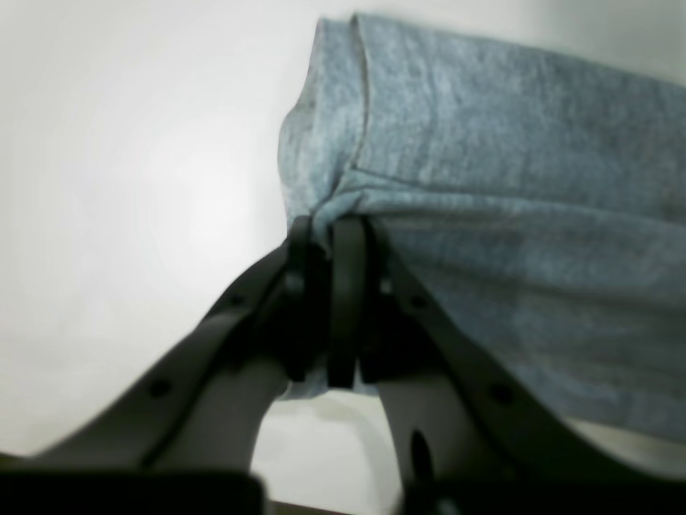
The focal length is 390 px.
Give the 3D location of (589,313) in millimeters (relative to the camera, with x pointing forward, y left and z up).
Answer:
(149, -95, -22)

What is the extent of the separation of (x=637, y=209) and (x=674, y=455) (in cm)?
11.0

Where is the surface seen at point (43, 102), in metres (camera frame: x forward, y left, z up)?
(0.171, 0.133, 0.069)

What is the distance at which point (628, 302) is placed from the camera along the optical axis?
0.15 m

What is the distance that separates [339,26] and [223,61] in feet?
0.16

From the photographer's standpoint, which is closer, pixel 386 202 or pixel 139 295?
pixel 386 202

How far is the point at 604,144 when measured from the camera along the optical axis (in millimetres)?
144

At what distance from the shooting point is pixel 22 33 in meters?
0.16

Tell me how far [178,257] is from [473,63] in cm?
15.3

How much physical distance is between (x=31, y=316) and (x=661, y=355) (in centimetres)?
29.6

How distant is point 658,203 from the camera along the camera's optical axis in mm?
144

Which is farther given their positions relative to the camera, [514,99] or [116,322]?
[116,322]

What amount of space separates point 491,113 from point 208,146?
0.12 m

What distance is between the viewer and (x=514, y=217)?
143 millimetres

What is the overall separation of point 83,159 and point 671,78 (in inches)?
9.80

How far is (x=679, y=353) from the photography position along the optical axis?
0.492ft

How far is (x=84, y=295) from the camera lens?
19.9cm

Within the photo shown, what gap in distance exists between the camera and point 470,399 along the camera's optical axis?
6.2 centimetres

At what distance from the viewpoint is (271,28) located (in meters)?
0.16

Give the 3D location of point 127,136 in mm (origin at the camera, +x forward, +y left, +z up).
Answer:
(172, 96, 54)
